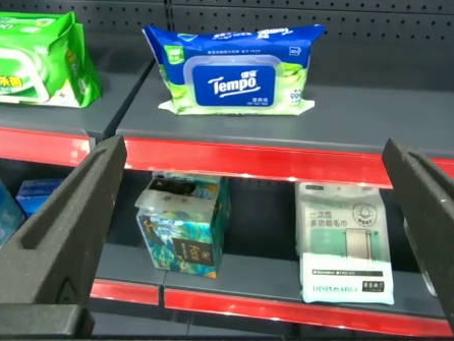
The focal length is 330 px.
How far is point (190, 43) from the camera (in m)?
0.378
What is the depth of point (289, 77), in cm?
39.4
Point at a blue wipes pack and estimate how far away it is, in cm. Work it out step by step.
Pixel: (233, 72)
Edge pixels: (160, 70), (308, 69)
Size in the image = sqrt((308 - 160)^2 + (70 - 69)^2) = 148 px
Actual size ≈ 17.7 cm
Depth = focal length * actual size / size in the image = 330 * 17.7 / 148 = 39.5 cm
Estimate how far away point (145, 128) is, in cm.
42.1
